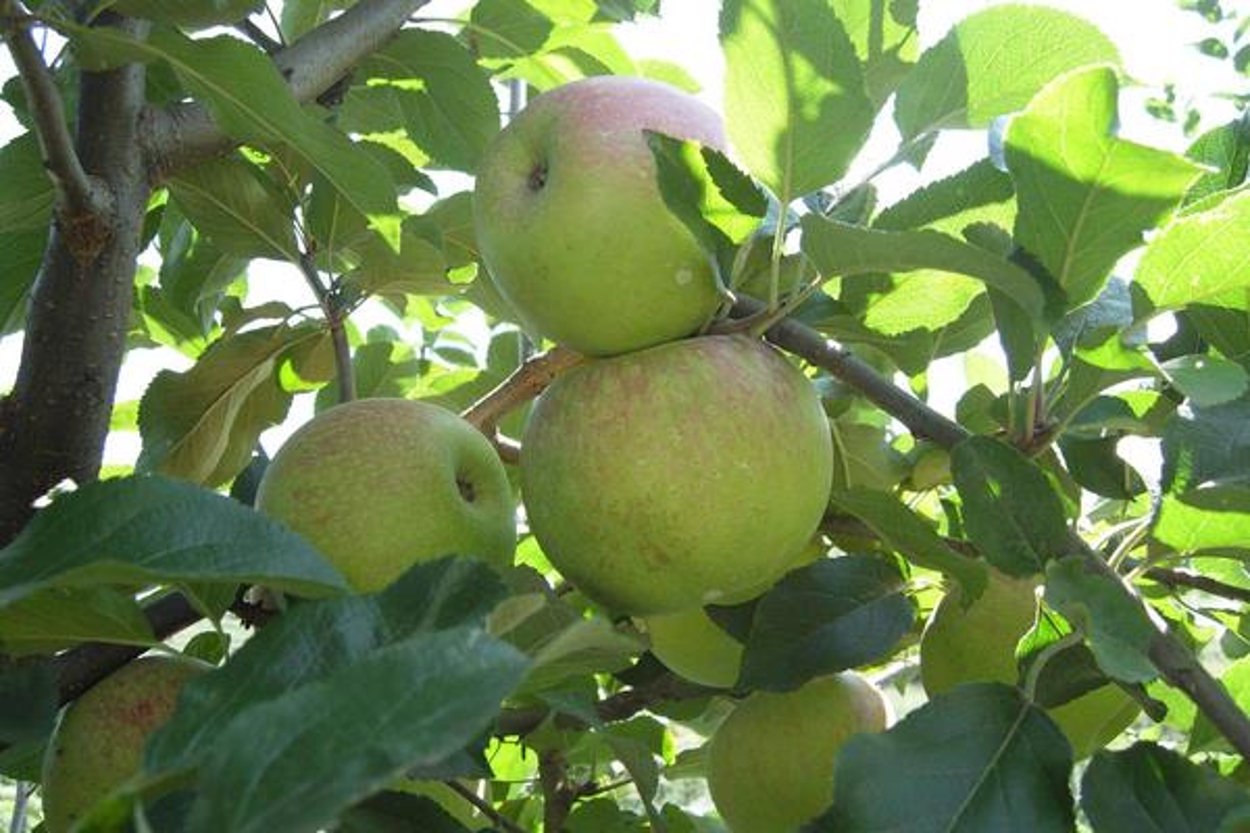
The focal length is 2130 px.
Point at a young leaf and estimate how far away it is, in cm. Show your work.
Location: (1086, 182)
Edge pixels: (1073, 71), (1096, 294)
Size in pixels = sqrt((1096 - 1073)**2 + (294 - 71)**2) = 224 px
True size ~ 5.4 cm
Depth = focal length * true size / size in pixels = 2130 * 5.4 / 224 = 51.3 cm
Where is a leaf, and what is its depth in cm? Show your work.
Location: (319, 654)
Edge pixels: (148, 746), (486, 567)
Size in pixels = sqrt((486 - 148)**2 + (746 - 567)**2) = 382 px
True size ~ 7.6 cm
Depth = focal length * true size / size in pixels = 2130 * 7.6 / 382 = 42.4 cm
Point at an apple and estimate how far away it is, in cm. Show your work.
Location: (676, 473)
Edge pixels: (530, 515), (826, 432)
Size in pixels = sqrt((826 - 530)**2 + (515 - 432)**2) = 307 px
True size ~ 7.6 cm
Depth = focal length * true size / size in pixels = 2130 * 7.6 / 307 = 52.7 cm
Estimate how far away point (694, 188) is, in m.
0.514
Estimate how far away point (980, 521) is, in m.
0.519
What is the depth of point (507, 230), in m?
0.547
